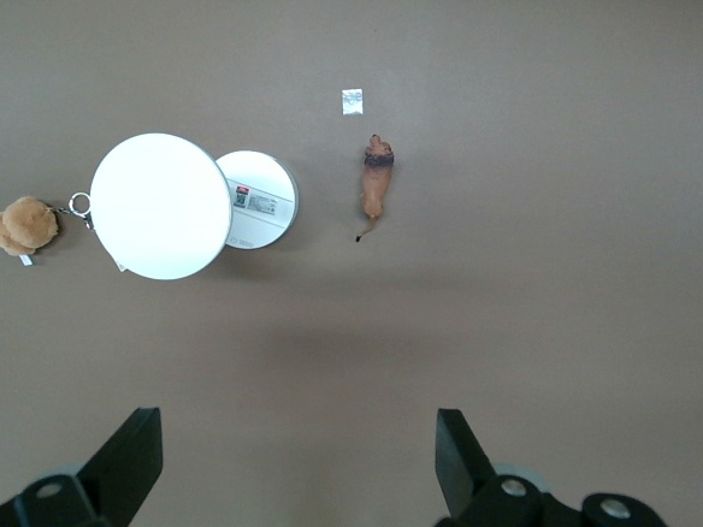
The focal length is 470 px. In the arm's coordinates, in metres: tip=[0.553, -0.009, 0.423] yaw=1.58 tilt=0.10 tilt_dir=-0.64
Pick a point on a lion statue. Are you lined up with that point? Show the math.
Lion statue: pixel (374, 184)
Going straight down, the gripper lands at: (343, 234)
Error right in the image ≈ 0.039 m
Error up in the image ≈ 0.065 m
Image right, in the arm's axes = (cos(yaw), sin(yaw)) = (cos(1.58), sin(1.58)) = (-0.009, 1.000)
Image up, in the arm's axes = (-sin(yaw), cos(yaw)) = (-1.000, -0.009)
Move = error right × image right + error up × image up = 0.039 × (-0.009, 1.000) + 0.065 × (-1.000, -0.009) = (-0.065, 0.038) m
New position = tip + move = (0.553, -0.009) + (-0.065, 0.038) = (0.488, 0.029) m
Length of the move = √((-0.065)² + 0.038²) = 0.075 m
Lined up (within 0.02 m)? 0.075 ≥ 0.02, so no
